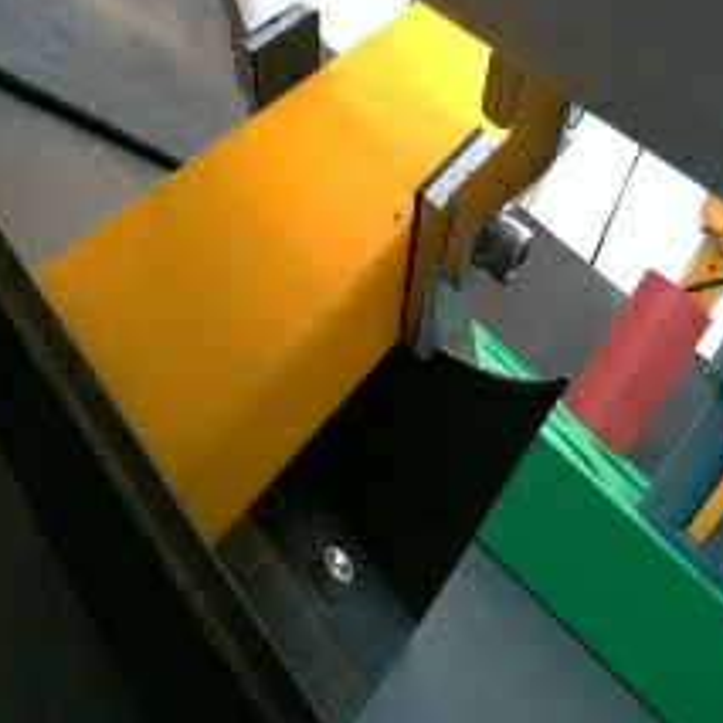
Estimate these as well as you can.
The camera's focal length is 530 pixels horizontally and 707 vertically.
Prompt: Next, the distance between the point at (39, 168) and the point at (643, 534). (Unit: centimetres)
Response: 29.8 centimeters.

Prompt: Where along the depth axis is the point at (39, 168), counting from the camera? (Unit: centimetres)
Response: 22.7 centimeters.

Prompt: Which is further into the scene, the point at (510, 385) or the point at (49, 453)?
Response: The point at (510, 385).

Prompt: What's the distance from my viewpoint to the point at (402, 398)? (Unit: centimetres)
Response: 15.9 centimeters.

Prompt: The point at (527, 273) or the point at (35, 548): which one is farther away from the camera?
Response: The point at (527, 273).

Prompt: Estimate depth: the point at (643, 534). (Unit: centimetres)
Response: 24.4 centimeters.

